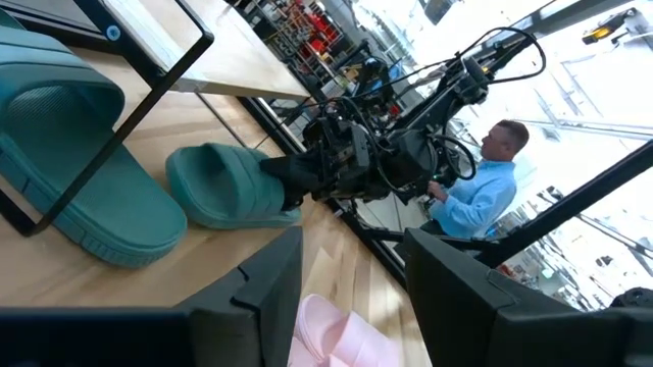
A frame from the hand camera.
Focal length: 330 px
- Turning the picture 90 degrees anticlockwise into portrait, which half would hold the thin black metal frame bar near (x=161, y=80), the bottom or top?
= bottom
- If the items were listed from top to bottom as they appear in the image, would the green slide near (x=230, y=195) come before the thin black metal frame bar?
= no
- When painting this scene from back to front, would the green slide be painted after the thin black metal frame bar?
= no
